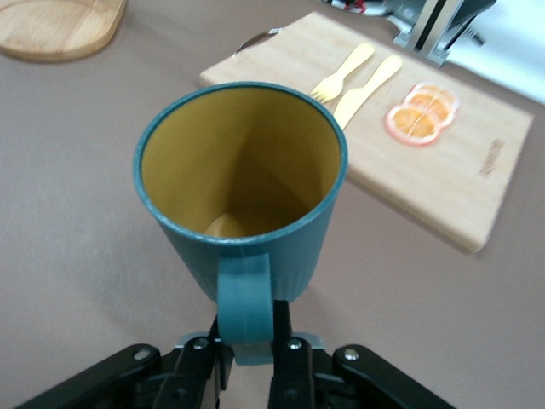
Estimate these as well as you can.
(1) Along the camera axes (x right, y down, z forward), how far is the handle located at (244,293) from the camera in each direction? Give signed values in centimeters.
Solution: (-1.0, 2.8, 10.9)
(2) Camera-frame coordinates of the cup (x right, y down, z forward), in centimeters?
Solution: (-1.9, -2.5, 18.4)
